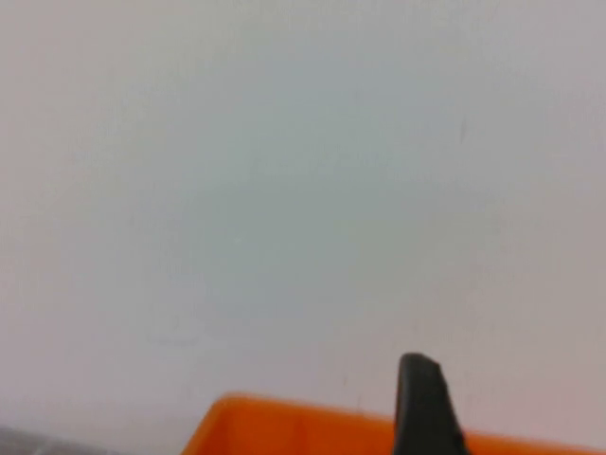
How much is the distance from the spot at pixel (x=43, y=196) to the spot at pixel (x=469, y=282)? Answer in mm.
252
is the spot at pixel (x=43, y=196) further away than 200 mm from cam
Yes
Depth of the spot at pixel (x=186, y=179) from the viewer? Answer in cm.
31.7
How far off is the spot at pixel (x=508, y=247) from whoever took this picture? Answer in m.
0.297
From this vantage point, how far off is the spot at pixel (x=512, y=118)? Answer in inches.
10.6
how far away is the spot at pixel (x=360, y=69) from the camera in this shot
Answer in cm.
27.7
